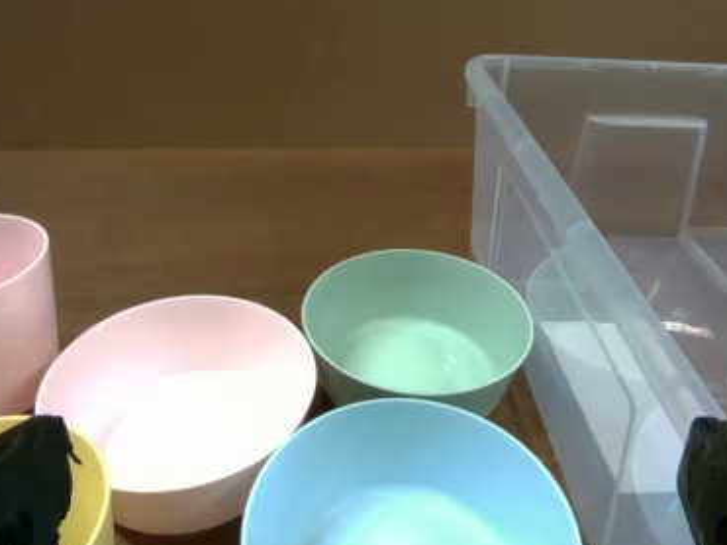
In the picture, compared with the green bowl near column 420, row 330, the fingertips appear lower.
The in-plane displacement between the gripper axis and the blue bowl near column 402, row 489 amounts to 1 cm right and 15 cm down.
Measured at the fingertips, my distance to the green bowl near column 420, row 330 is 29 cm.
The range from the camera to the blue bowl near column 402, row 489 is 28 cm.
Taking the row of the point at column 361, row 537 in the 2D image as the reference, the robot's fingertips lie above it.
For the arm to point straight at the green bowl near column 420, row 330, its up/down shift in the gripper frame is 15 cm down.
